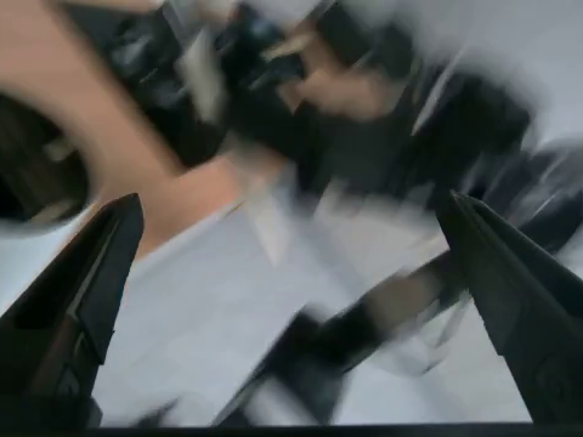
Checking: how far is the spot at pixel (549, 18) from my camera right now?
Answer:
Somewhere near 1.95 metres.
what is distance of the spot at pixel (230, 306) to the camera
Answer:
1.70 metres or so.
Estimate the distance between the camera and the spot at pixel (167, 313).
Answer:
It's about 1.47 metres away.
